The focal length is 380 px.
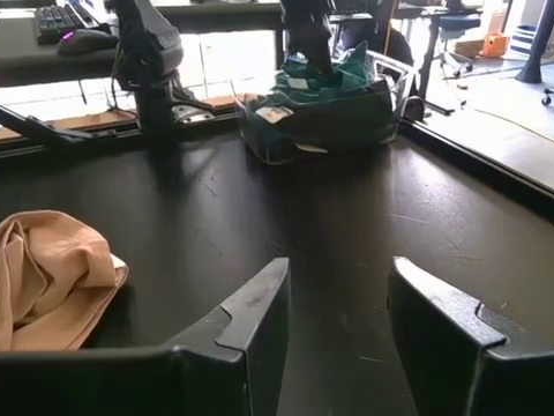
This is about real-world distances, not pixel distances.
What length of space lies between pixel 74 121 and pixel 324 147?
0.415 metres

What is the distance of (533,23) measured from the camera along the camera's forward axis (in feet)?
12.426

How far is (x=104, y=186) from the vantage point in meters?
0.489

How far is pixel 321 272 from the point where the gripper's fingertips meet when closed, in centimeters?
24.4

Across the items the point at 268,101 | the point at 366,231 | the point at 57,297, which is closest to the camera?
the point at 57,297

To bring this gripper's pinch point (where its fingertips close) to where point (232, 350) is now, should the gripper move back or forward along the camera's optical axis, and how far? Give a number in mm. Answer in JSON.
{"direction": "back", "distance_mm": 49}

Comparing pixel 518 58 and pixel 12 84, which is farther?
pixel 518 58

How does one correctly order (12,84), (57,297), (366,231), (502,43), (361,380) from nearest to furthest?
1. (361,380)
2. (57,297)
3. (366,231)
4. (12,84)
5. (502,43)

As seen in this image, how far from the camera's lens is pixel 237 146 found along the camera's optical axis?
0.584m

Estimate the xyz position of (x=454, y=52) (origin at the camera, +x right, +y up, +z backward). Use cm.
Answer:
(186.1, 163.1, -381.4)

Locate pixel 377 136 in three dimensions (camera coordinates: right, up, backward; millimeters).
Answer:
(157, 110, -575)

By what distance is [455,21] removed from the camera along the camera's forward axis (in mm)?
2951

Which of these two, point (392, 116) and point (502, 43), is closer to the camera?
point (392, 116)

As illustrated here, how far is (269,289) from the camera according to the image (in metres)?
0.083

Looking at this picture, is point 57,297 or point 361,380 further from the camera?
point 57,297

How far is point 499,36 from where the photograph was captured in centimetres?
382.0

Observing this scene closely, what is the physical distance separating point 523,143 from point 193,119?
2598 millimetres

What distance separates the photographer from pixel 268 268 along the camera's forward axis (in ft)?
0.312

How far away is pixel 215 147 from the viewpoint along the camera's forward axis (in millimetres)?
585

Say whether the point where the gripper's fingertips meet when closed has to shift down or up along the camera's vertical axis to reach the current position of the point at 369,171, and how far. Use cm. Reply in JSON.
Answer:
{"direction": "up", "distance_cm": 6.8}

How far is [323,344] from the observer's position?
28.2 cm

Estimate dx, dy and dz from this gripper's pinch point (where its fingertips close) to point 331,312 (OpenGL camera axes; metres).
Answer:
(0.026, -0.067, -0.200)

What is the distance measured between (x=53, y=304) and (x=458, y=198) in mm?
430

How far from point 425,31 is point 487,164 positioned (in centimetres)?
303.2

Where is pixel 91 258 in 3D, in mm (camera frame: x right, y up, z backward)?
(-143, -39, -303)

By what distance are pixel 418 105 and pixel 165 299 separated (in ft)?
1.715

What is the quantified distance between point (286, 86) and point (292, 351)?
0.368 m
